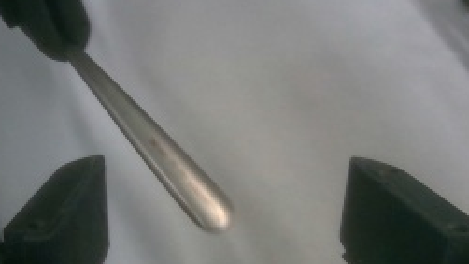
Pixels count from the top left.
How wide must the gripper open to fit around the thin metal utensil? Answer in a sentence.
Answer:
A gripper closing on the thin metal utensil needs an opening of about 0.011 m.
